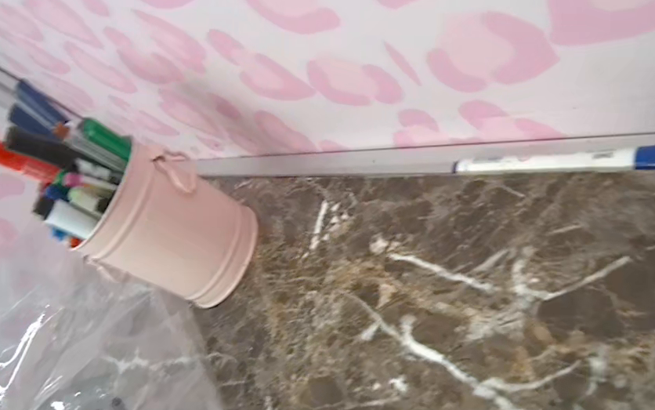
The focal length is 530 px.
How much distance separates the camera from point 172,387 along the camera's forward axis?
44.0 centimetres

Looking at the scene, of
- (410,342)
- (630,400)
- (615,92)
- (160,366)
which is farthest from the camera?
(160,366)

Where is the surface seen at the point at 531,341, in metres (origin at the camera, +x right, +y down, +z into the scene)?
(0.097, 0.060, 0.236)

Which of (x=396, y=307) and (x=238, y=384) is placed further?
(x=238, y=384)

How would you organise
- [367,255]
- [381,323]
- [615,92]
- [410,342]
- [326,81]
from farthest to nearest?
1. [326,81]
2. [367,255]
3. [381,323]
4. [410,342]
5. [615,92]

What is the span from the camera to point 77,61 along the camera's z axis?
0.56 metres

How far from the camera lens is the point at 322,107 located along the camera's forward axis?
1.337ft

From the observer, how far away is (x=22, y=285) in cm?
74.9

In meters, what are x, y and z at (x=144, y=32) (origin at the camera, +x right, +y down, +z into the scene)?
(-0.139, -0.122, 0.438)

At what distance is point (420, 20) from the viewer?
277mm

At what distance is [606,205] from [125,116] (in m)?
0.57

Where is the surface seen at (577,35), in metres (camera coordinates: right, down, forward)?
(0.114, -0.070, 0.234)

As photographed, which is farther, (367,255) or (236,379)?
(236,379)

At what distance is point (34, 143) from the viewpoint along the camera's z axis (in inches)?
14.91

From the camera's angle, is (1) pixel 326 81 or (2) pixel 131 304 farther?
(2) pixel 131 304

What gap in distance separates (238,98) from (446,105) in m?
0.20

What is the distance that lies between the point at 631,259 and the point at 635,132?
0.08 m

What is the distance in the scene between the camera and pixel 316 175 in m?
0.45

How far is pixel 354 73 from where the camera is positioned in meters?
0.35

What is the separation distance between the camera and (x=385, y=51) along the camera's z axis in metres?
0.31

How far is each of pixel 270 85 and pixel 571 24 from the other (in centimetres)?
23.8

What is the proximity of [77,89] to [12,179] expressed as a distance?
180 mm

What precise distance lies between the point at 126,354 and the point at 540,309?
427mm
